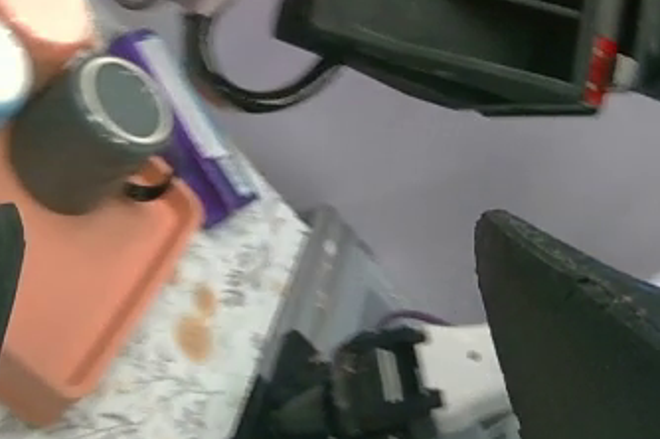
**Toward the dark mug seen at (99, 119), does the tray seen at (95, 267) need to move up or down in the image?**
up

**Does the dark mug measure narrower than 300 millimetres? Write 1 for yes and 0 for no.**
1

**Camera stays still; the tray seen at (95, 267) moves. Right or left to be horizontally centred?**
right

